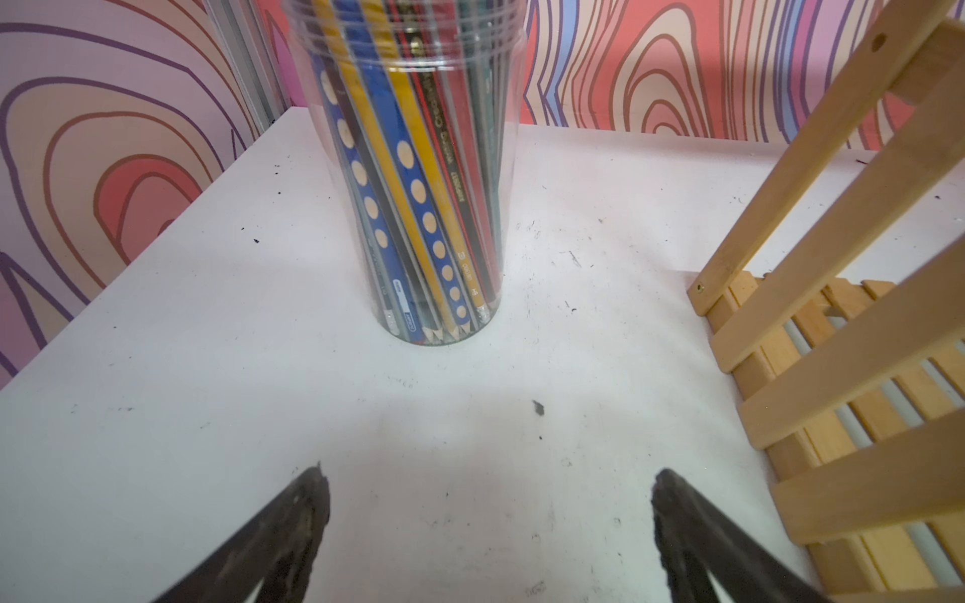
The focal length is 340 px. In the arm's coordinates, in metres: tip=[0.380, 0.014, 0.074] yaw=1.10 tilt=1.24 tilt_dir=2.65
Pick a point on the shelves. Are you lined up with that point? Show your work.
Shelves: at (835, 365)
Where the gripper would land if lowered straight down: (475, 537)
Error right in the picture ≈ 0.140 m
Error up in the picture ≈ 0.045 m
Picture right, in the arm's axes = (cos(yaw), sin(yaw)) = (cos(1.10), sin(1.10)) = (0.454, 0.891)
Picture up, in the arm's axes = (-sin(yaw), cos(yaw)) = (-0.891, 0.454)
Move = error right · picture right + error up · picture up = 0.140 · (0.454, 0.891) + 0.045 · (-0.891, 0.454) = (0.023, 0.145) m
Goal = tip + move = (0.380, 0.014) + (0.023, 0.145) = (0.403, 0.159) m
Length of the move = √(0.023² + 0.145²) = 0.147 m
Lined up (within 0.02 m)? 0.147 ≥ 0.02, so no
